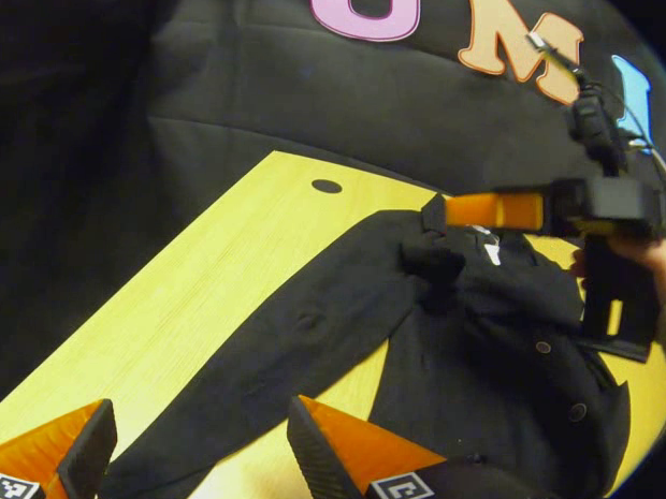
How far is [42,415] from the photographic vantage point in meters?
0.133

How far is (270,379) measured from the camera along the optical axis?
227 mm

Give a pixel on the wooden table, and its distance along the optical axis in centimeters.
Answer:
(207, 279), 29.8 centimeters

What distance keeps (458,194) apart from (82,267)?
0.921 metres

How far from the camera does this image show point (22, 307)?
1.267 ft

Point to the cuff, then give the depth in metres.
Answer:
[151, 489], 0.129 metres

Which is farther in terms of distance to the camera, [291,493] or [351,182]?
[351,182]

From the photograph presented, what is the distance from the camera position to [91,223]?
60.9cm

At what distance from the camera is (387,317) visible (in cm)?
31.2

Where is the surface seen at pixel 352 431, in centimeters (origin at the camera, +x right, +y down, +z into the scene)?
(1.3, 7.3, 10.8)

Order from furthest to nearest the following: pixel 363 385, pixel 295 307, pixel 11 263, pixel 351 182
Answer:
pixel 351 182 → pixel 11 263 → pixel 295 307 → pixel 363 385

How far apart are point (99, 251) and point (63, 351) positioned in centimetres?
60.1

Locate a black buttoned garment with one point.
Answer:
[486,375]

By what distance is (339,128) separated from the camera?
0.796 m

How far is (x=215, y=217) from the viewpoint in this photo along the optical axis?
39.4 centimetres

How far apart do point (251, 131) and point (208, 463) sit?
833 millimetres

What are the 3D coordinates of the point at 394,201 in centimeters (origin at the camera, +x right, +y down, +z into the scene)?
(10.9, -9.1, 57.1)

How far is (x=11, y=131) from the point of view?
300 millimetres

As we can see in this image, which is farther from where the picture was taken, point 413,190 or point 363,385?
point 413,190

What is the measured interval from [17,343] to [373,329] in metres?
0.569
